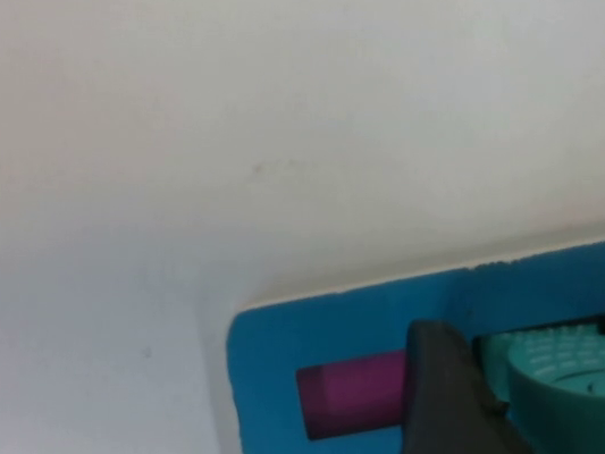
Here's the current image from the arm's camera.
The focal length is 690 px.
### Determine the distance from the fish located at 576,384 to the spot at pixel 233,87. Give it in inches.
Around 3.2 in

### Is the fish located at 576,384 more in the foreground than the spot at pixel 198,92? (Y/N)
Y

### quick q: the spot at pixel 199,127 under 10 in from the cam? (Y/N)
Y

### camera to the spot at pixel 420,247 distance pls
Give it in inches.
Around 5.4 in

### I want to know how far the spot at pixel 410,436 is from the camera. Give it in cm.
Around 7.6 cm

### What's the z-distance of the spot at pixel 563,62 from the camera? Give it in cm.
Around 13.4 cm

